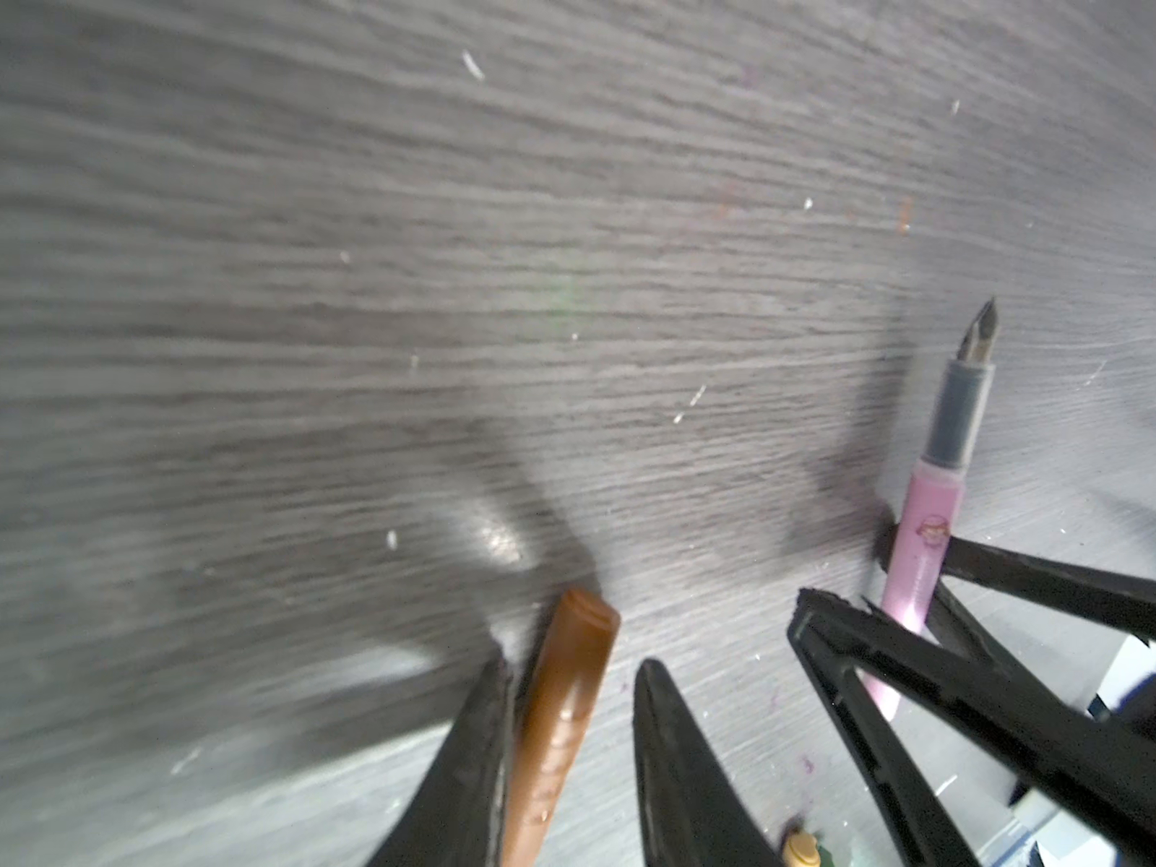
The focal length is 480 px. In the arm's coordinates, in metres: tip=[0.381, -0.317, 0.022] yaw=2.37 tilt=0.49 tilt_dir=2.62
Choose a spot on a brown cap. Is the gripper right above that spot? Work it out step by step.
Brown cap: at (563, 676)
Spot straight below the gripper: (566, 694)
Error right in the image ≈ -0.001 m
Error up in the image ≈ 0.005 m
Image right, in the arm's axes = (cos(yaw), sin(yaw)) = (cos(2.37), sin(2.37)) = (-0.717, 0.697)
Image up, in the arm's axes = (-sin(yaw), cos(yaw)) = (-0.697, -0.717)
Move = error right * image right + error up * image up = -0.001 * (-0.717, 0.697) + 0.005 * (-0.697, -0.717) = (-0.003, -0.004) m
Goal = tip + move = (0.381, -0.317) + (-0.003, -0.004) = (0.378, -0.321) m
Length of the move = sqrt((-0.003)^2 + (-0.004)^2) = 0.005 m
Lined up (within 0.02 m)? 0.005 < 0.02, so yes
